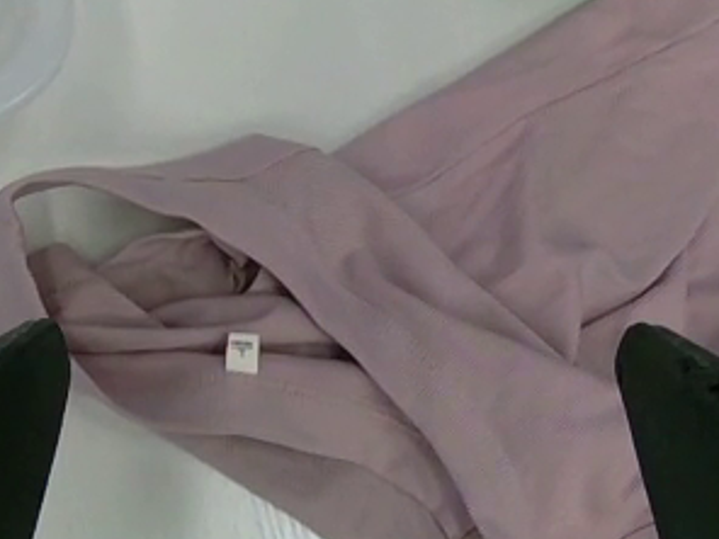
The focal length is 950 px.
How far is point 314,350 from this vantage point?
37.2 centimetres

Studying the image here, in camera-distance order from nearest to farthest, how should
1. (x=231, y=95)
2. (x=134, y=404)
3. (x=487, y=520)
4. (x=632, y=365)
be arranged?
1. (x=632, y=365)
2. (x=134, y=404)
3. (x=487, y=520)
4. (x=231, y=95)

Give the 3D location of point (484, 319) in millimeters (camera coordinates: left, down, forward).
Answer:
(-51, 20, 389)

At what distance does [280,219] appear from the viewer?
1.201ft

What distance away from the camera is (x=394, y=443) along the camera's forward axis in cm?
37.7

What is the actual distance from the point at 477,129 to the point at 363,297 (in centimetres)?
10.4

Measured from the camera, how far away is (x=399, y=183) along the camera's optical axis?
0.41 m

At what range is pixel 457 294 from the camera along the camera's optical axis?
0.39 meters

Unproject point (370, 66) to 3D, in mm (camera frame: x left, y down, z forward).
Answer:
(-5, -91, 420)

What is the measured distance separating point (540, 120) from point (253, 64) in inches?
5.25

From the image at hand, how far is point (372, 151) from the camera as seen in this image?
41.2cm

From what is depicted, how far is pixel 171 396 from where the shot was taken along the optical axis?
343 millimetres

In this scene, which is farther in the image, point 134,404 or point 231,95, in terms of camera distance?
point 231,95

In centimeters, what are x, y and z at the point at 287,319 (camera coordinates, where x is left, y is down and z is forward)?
(2.7, 1.9, 36.4)

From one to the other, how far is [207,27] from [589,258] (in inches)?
7.66

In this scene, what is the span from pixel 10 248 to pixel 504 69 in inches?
9.12

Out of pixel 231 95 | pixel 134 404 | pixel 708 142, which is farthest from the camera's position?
pixel 708 142

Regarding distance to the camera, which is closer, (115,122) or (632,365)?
(632,365)

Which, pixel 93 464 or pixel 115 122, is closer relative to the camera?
pixel 93 464

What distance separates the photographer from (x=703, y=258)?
17.30 inches

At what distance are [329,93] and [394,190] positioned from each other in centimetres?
5.2

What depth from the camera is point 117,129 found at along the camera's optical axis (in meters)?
0.39

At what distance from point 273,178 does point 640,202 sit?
0.17 metres
